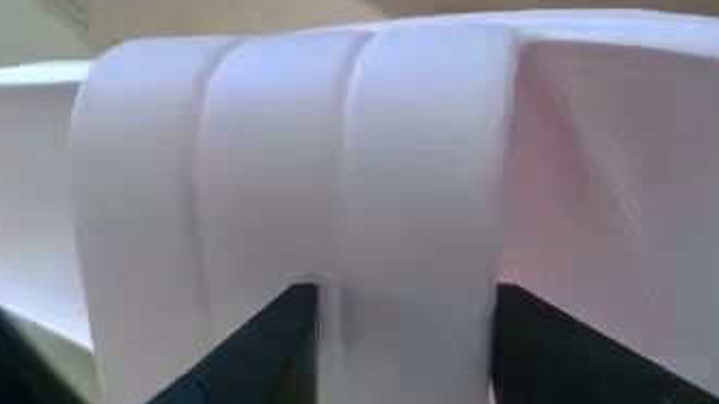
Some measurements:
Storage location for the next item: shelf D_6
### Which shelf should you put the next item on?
The next item should go on shelf D_6.

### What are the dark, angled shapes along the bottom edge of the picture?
Your gripper's fingers

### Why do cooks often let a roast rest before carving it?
Resting helps the meat hold on to more of its juices when it is cut.

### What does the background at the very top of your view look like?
It is a blurry, plain tan or beige surface.

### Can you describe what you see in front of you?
A white, smooth-looking material with three broad, rounded folds or bands fills the middle of the view, hanging over a pale edge. To the right is a pale surface with a pinkish tint. The picture is close up and rather blurry, with dark gripper fingers at the bottom.

